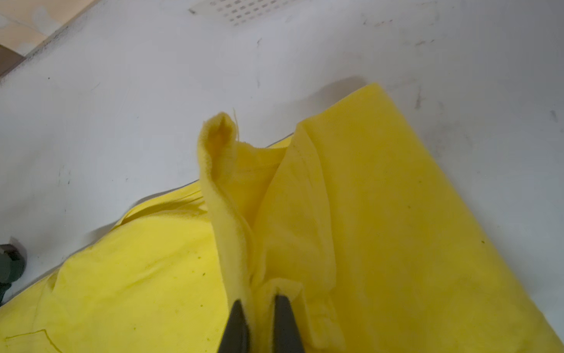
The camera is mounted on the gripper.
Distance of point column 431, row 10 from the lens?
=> Approximately 10.5 in.
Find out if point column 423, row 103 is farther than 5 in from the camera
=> Yes.
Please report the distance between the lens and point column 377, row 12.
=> Maybe 11.1 in.
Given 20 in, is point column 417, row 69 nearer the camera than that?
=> Yes.
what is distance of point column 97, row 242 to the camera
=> Roughly 13.4 in.
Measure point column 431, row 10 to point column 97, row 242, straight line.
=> ~18.8 in
